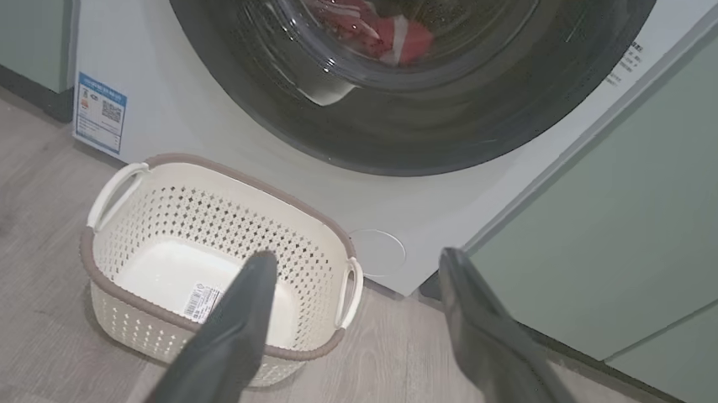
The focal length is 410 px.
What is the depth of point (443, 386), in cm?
75.0
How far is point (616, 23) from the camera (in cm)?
40.7
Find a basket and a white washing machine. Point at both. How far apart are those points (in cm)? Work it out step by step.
Basket: at (182, 217), depth ≈ 62.2 cm
White washing machine: at (383, 60), depth ≈ 57.6 cm
Offset across the image ≈ 37.4 cm
Depth offset = 62.2 - 57.6 = 4.6 cm
Distance = √(offset across the image² + depth offset²) = √(37.4² + 4.6²) = 37.7 cm
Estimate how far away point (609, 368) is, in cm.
93.0
